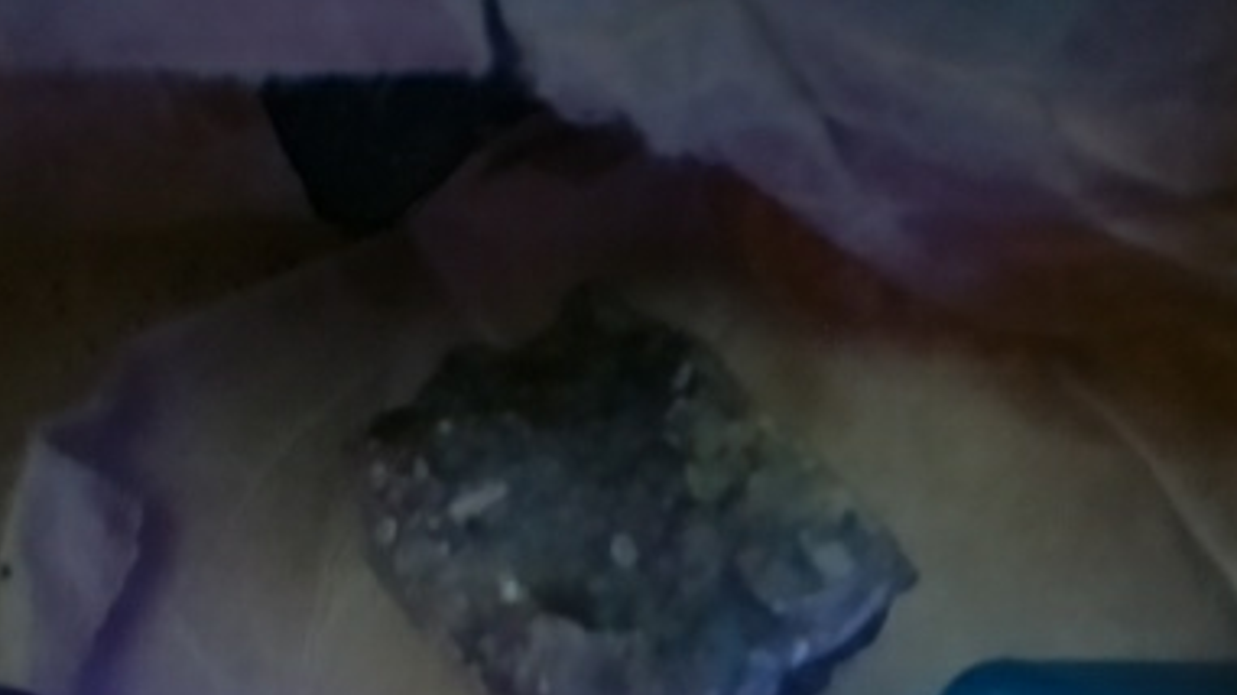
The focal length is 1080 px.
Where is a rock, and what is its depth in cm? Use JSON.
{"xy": [644, 569], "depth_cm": 6.2}
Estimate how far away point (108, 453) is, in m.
0.08
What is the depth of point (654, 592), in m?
0.06
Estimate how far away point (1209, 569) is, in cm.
8.5
